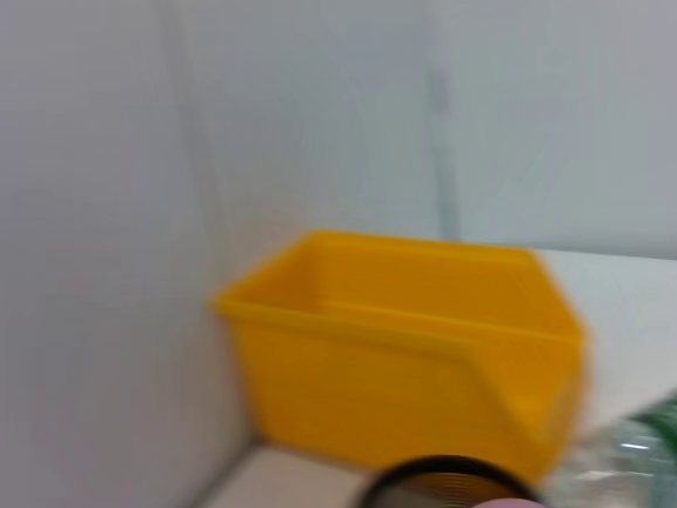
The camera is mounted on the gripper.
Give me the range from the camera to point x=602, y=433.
0.413 m
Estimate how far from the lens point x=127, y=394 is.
0.421 m
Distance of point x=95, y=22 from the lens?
0.377 m
